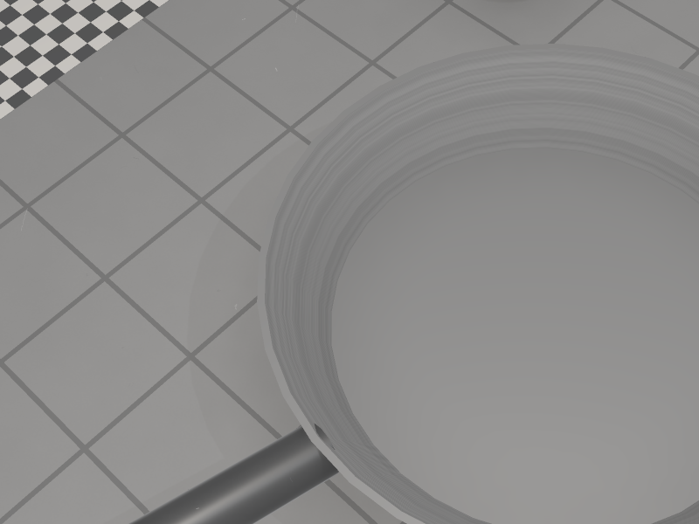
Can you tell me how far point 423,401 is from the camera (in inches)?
17.80

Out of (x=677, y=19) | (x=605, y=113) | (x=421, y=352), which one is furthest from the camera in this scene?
(x=677, y=19)

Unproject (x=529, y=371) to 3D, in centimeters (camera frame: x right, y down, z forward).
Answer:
(7.4, 4.5, 45.8)

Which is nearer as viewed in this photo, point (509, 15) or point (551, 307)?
point (551, 307)

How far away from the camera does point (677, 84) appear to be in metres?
0.489

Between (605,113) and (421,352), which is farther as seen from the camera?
(605,113)

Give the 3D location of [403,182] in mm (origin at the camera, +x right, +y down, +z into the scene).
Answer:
(24, -36, 508)

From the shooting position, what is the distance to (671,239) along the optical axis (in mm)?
490

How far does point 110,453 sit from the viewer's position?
449 mm

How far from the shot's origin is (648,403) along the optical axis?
448 mm

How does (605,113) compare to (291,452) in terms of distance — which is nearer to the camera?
(291,452)

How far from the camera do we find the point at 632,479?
431 mm

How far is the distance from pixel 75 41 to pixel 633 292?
44.62 inches

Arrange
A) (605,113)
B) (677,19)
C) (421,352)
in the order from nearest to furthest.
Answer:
(421,352)
(605,113)
(677,19)

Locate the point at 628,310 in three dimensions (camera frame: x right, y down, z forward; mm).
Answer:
(118, 20, 471)

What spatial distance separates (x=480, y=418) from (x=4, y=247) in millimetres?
227

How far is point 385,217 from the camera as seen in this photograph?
0.502 meters

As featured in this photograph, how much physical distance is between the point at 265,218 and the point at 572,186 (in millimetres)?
141

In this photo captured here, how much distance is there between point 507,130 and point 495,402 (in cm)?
13.5

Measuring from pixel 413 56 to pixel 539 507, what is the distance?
241mm

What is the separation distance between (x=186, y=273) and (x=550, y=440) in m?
0.173

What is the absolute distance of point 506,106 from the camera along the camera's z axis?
0.510 metres

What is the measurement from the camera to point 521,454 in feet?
1.438
